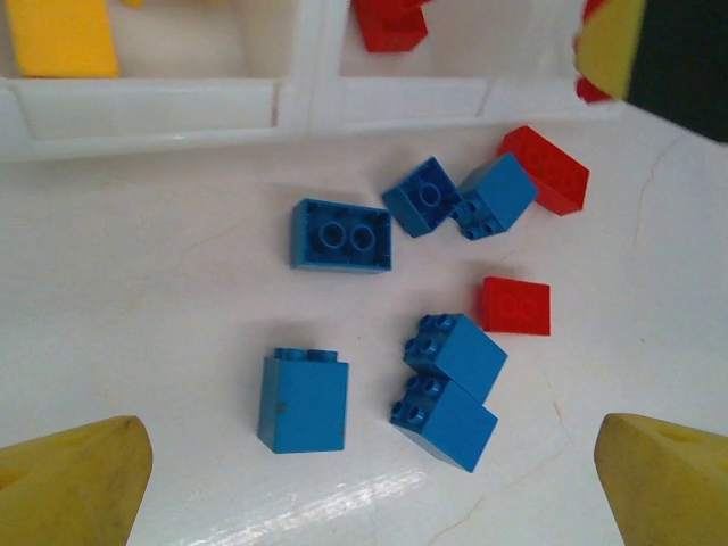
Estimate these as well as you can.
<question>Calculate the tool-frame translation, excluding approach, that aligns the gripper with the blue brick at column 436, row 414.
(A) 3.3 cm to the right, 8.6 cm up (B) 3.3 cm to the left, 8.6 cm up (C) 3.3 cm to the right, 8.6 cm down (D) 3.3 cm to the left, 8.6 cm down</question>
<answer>(C) 3.3 cm to the right, 8.6 cm down</answer>
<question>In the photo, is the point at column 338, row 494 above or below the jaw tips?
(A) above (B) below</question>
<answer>(B) below</answer>
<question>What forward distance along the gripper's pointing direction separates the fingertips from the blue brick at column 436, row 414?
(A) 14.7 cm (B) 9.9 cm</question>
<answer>(B) 9.9 cm</answer>
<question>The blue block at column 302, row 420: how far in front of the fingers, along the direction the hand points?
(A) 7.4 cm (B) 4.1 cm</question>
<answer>(A) 7.4 cm</answer>
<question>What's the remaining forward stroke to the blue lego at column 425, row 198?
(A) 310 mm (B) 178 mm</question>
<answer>(B) 178 mm</answer>
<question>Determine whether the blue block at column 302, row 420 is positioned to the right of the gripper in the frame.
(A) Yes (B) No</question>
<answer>(B) No</answer>
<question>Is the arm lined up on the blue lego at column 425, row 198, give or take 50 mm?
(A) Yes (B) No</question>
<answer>(A) Yes</answer>
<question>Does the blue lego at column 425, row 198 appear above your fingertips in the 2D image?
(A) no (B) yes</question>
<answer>(B) yes</answer>
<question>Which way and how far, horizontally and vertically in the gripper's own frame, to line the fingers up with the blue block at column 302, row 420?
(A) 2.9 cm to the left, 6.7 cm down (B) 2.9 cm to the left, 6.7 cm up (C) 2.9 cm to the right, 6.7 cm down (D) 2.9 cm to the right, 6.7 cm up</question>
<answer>(A) 2.9 cm to the left, 6.7 cm down</answer>
